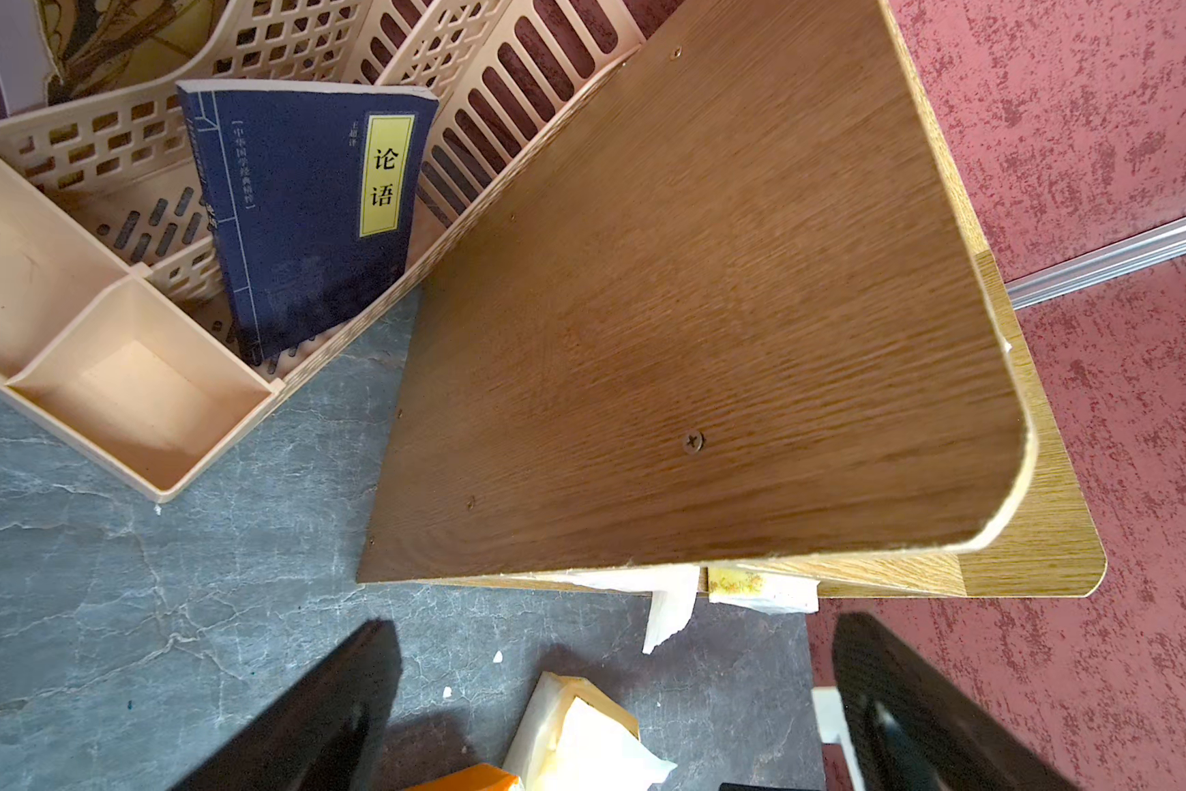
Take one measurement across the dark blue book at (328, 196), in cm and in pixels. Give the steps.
True size ~ 12.8 cm
Edge pixels: (211, 224), (418, 175)
Size in the image = sqrt((418 - 211)**2 + (224 - 175)**2) = 213 px
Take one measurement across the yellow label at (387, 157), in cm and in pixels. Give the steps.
True size ~ 8.4 cm
Edge pixels: (384, 231), (390, 115)
Size in the image = sqrt((390 - 384)**2 + (231 - 115)**2) = 116 px
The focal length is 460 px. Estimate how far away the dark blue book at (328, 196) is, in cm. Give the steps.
Depth = focal length * true size / size in the image = 460 * 12.8 / 213 = 27.6 cm
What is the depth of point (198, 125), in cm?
21.8
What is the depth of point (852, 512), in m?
0.112
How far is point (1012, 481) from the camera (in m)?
0.092
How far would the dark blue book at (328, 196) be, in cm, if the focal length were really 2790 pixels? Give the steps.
Depth = focal length * true size / size in the image = 2790 * 12.8 / 213 = 167.7 cm
